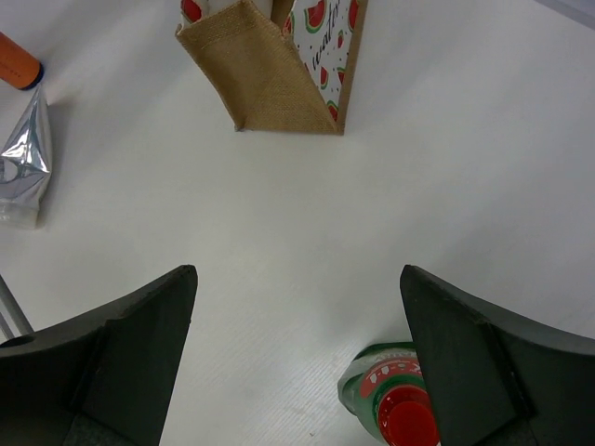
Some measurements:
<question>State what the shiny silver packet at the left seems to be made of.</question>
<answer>It seems to be made of metallic foil or foil-coated plastic.</answer>
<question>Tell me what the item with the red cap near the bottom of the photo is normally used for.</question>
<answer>It looks like a bottle, which is normally used for holding and pouring a liquid.</answer>
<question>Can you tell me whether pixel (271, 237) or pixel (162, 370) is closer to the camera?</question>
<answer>The nearer one is pixel (162, 370).</answer>
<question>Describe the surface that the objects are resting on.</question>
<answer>The objects are resting on a plain, smooth, whitish surface.</answer>
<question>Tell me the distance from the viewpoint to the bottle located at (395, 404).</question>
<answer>About 6.8 inches from the camera.</answer>
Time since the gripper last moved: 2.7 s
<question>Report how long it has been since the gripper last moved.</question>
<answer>It has been 2.7 s since the gripper last moved.</answer>
